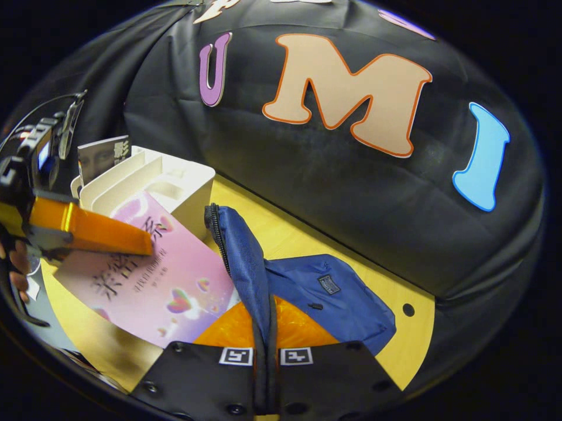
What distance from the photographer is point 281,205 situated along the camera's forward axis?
1.923 ft

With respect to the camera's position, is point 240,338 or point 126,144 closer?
point 240,338

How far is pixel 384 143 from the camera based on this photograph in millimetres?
343

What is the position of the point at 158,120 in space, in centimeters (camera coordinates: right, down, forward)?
(-54.8, -47.9, 62.8)

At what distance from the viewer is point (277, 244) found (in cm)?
48.9

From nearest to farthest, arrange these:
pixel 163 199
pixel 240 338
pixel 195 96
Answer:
pixel 240 338
pixel 163 199
pixel 195 96

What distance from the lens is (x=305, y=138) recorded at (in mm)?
425

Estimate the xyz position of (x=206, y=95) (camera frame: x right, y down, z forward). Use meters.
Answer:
(-0.235, -0.443, 0.477)

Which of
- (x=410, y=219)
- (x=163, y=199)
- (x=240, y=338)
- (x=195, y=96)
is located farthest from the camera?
(x=195, y=96)

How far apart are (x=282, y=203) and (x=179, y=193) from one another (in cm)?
32.7

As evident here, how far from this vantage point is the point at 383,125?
0.320 meters

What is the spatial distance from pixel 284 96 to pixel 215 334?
1.585 feet

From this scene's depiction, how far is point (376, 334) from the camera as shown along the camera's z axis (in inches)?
9.03

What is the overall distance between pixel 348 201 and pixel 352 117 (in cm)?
23.5

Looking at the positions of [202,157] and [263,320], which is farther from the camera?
[202,157]

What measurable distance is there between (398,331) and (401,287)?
17.5cm

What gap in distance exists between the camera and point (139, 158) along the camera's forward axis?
372mm

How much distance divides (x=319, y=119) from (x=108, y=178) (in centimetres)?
51.6

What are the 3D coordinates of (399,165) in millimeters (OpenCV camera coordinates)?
(270, -118, 353)

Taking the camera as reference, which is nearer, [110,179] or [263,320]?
[263,320]

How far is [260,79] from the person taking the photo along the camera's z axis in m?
0.369

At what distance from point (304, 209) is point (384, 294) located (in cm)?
37.5

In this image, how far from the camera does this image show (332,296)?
0.321 meters
